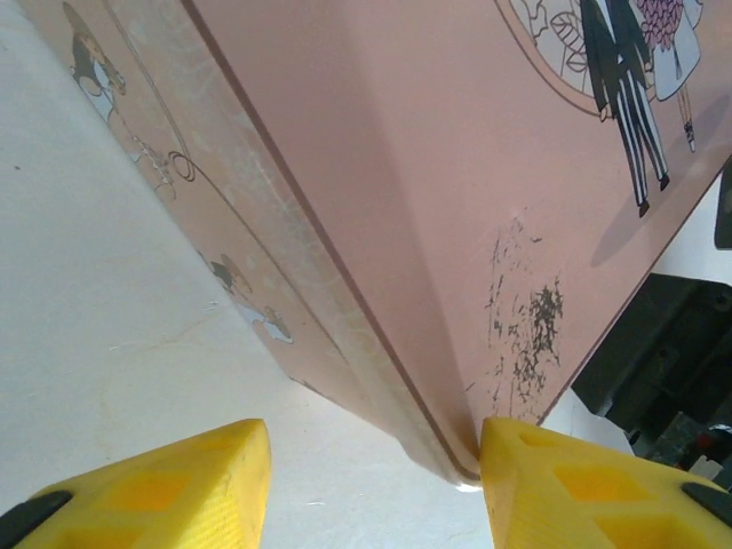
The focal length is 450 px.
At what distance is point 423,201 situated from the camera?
88 millimetres

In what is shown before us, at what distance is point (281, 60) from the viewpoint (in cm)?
7.1

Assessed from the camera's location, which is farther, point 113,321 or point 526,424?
point 113,321

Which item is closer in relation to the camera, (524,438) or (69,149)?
(524,438)

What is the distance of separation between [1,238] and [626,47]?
0.577ft

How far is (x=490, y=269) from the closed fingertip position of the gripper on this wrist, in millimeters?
44

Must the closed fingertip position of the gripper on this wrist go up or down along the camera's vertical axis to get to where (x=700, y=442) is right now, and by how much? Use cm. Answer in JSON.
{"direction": "down", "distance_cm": 2.5}

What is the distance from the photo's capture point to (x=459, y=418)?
95 mm

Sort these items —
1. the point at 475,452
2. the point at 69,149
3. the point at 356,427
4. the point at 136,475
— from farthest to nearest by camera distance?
the point at 356,427, the point at 69,149, the point at 475,452, the point at 136,475

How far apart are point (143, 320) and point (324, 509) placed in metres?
0.10

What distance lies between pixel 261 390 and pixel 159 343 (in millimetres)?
39

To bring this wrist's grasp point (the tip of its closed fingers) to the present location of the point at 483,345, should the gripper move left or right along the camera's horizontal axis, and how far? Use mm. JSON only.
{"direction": "right", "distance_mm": 24}

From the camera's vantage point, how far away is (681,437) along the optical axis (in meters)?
0.16

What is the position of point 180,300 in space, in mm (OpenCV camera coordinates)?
(-58, 8, 141)

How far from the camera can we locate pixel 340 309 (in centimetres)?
8.6

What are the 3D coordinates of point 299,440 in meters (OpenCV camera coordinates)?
(-0.025, 0.062, 0.167)

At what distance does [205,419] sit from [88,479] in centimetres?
8.2

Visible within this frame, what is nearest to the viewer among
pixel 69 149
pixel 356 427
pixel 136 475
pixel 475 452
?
pixel 136 475

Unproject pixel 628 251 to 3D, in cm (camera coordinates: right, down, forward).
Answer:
(7.7, -0.7, 13.1)

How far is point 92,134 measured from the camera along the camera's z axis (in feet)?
0.41

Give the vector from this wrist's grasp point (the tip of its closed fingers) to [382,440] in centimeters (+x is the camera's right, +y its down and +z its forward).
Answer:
(0.5, 3.6, 9.7)

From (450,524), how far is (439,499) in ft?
0.05

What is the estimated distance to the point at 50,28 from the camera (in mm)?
109

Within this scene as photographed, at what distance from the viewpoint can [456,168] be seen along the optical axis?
0.09 metres

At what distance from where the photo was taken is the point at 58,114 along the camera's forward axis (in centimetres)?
12.0

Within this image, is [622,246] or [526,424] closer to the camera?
[526,424]
